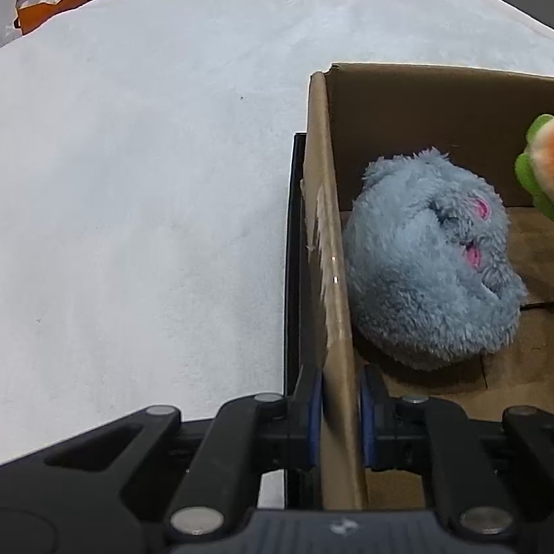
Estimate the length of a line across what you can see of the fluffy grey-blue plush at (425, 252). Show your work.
Physical span ~ 9.0 cm
Opposite edges: (402, 156), (453, 362)
Apparent span = sqrt((453 - 402)**2 + (362 - 156)**2) = 212 px
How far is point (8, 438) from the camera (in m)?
0.202
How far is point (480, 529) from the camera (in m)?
0.057
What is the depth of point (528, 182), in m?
0.195
